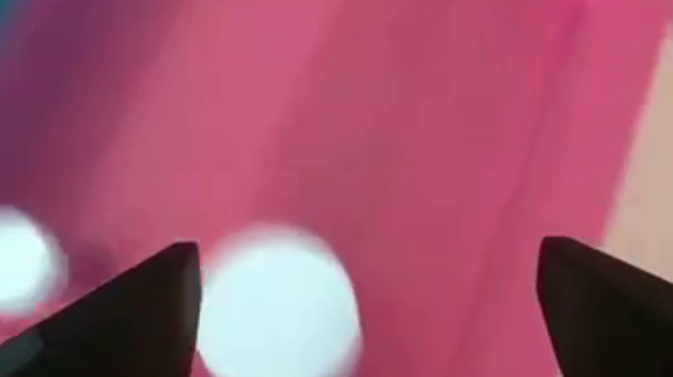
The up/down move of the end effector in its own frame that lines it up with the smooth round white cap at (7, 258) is 36 millimeters down.
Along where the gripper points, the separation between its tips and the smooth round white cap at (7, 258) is 67 millimeters.
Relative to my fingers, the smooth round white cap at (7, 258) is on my left.
